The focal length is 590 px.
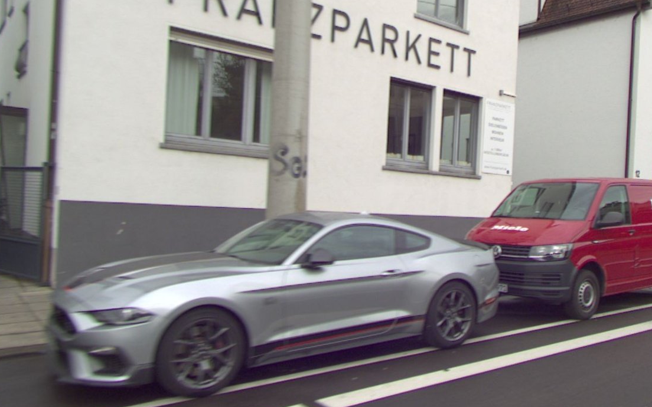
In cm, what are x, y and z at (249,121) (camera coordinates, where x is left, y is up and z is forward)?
(132, 138, 1045)

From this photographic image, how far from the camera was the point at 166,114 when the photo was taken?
9.68m

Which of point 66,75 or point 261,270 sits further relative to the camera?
point 66,75

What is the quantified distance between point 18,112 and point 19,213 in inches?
119

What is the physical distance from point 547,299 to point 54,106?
750 centimetres

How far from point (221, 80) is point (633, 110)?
1254 cm

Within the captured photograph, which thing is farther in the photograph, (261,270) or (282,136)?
(282,136)

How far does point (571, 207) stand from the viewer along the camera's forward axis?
26.5 ft

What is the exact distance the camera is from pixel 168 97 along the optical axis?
32.8 ft

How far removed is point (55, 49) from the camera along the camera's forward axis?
8924 mm

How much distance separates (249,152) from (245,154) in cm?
7

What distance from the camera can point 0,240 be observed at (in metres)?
9.62

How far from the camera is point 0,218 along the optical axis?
9.59 m

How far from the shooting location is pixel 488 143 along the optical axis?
13.6 m

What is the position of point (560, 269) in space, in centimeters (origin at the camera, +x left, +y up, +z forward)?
(-300, -81, 728)

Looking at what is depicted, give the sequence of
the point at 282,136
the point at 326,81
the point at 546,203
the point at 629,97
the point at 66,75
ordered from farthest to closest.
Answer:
the point at 629,97
the point at 326,81
the point at 546,203
the point at 66,75
the point at 282,136

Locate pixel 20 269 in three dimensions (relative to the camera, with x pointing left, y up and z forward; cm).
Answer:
(455, -96, 919)

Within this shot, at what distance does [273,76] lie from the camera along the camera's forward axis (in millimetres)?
8188

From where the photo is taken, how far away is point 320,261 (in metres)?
5.13

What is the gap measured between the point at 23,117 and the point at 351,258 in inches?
341

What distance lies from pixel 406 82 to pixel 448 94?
1312mm

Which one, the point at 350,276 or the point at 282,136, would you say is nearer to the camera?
the point at 350,276

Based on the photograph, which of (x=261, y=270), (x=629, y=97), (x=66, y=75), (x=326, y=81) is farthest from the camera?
(x=629, y=97)
